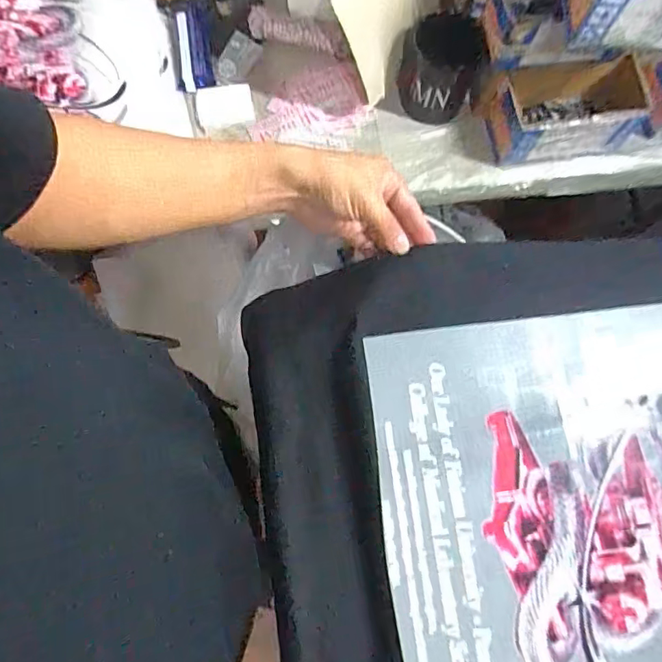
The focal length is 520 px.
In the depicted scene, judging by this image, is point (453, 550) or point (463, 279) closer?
point (453, 550)

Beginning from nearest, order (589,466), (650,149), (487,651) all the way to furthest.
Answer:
(487,651)
(589,466)
(650,149)

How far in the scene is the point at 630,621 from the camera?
15.61 inches

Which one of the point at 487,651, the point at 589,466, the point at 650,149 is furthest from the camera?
the point at 650,149

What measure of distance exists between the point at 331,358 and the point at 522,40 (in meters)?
0.390

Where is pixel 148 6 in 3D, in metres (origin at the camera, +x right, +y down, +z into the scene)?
(-0.252, -0.447, 0.712)

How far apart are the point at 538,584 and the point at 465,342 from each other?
197mm

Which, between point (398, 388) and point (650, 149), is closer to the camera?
point (398, 388)

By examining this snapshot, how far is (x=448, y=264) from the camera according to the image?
448mm

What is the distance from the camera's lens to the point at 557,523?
1.358ft

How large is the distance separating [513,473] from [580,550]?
7.6cm

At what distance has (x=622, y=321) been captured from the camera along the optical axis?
0.460m

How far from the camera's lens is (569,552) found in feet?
1.335

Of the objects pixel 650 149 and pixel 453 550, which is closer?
pixel 453 550

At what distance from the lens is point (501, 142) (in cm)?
63.1

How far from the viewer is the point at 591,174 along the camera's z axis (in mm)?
668

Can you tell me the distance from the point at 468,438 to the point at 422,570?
0.110 m

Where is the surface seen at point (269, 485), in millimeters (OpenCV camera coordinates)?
(-52, 131, 435)

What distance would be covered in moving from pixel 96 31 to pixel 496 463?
751mm

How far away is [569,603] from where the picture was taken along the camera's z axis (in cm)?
39.8

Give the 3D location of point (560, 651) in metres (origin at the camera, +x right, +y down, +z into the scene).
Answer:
(0.172, 0.241, 0.388)

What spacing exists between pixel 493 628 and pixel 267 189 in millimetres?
381

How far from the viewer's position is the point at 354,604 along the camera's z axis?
0.405 m
